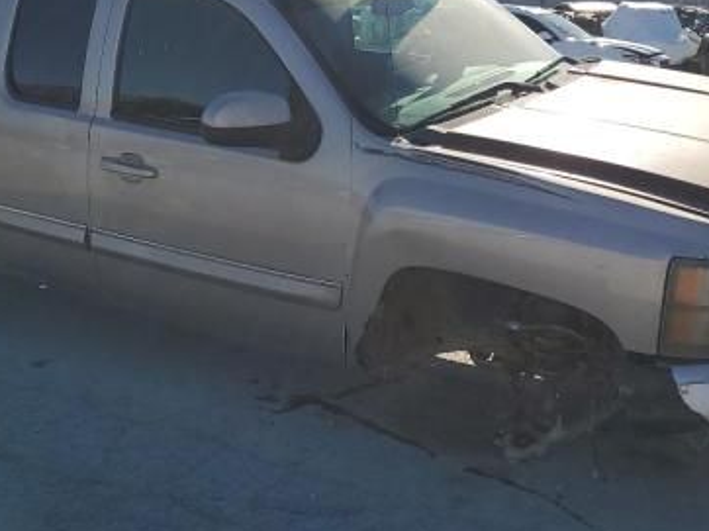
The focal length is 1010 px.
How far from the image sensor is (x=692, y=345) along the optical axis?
3.08 meters

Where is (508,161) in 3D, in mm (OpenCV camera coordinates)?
(509, -345, 3354)

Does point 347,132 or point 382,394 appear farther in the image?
point 382,394

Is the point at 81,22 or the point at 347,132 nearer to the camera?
the point at 347,132

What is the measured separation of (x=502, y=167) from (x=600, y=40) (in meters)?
14.3

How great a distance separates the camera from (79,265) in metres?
4.42

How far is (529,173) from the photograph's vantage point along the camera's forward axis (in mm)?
3259

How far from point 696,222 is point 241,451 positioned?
1901mm

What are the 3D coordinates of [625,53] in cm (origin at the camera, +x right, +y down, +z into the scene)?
(438, -342, 1641)

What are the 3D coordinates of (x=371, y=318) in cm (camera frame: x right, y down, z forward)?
(6, 19, 366)

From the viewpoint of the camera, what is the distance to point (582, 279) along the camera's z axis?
312 cm

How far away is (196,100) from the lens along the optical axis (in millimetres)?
3967

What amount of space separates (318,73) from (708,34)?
25216mm

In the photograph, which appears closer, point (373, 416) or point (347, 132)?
point (347, 132)

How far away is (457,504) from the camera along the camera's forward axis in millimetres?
3557

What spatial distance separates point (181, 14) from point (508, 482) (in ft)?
7.30

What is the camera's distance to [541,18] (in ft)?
53.0

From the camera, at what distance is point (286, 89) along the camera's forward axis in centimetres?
372

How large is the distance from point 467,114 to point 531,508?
145 centimetres

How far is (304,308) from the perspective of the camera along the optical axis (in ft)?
12.5

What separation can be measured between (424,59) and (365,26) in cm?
27
